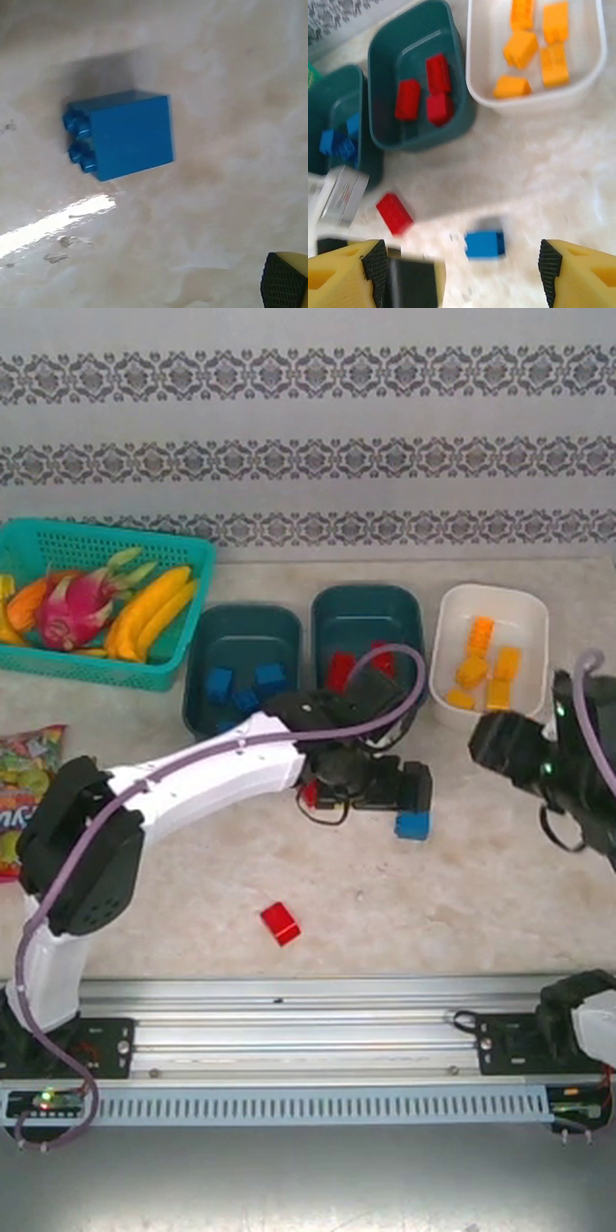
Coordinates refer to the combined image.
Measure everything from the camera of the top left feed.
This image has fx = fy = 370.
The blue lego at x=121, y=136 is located 3 inches from the end effector's fingertips.
